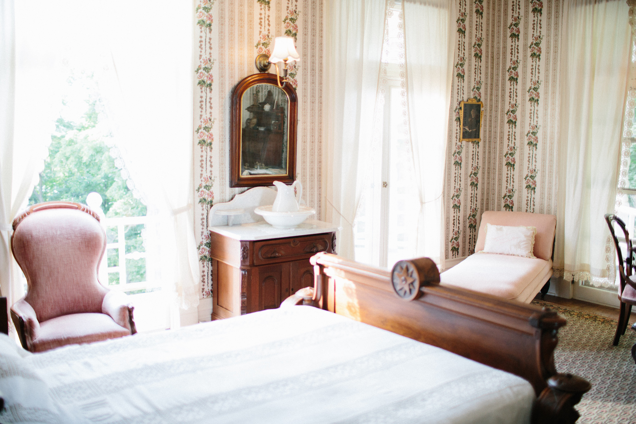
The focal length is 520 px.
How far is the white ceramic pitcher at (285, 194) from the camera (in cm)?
357.0
